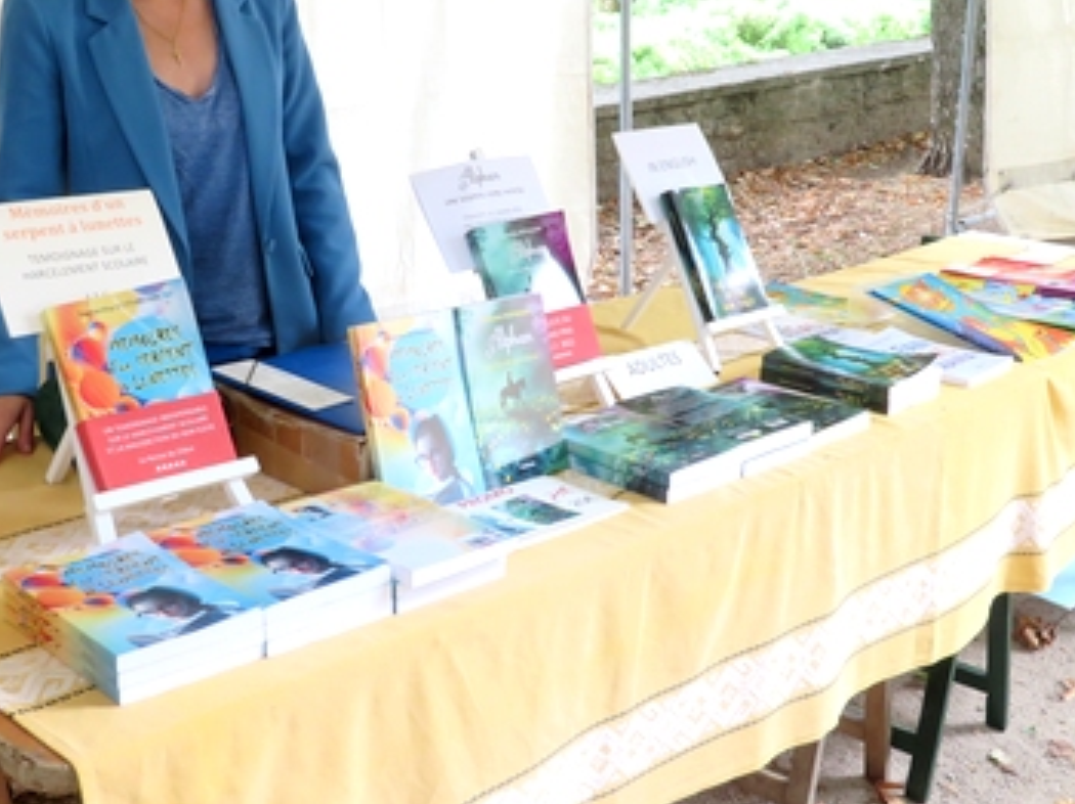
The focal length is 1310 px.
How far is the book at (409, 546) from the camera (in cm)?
142.1
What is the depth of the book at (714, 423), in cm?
183.2
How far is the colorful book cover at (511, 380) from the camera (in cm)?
169.1
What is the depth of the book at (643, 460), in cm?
170.0
